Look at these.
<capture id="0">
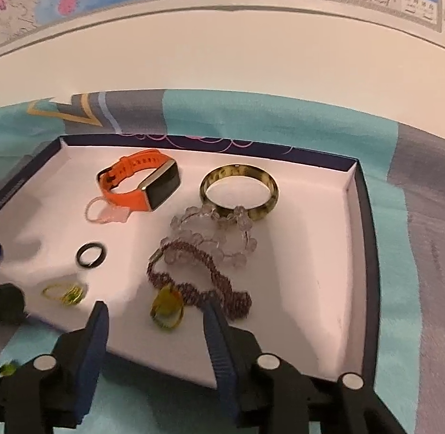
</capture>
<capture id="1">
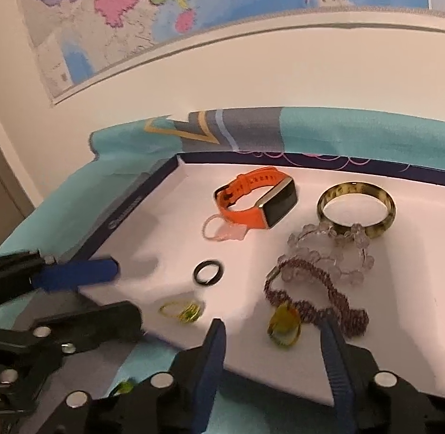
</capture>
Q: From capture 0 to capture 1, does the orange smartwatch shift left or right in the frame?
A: right
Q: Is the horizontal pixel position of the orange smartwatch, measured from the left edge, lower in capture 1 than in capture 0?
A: no
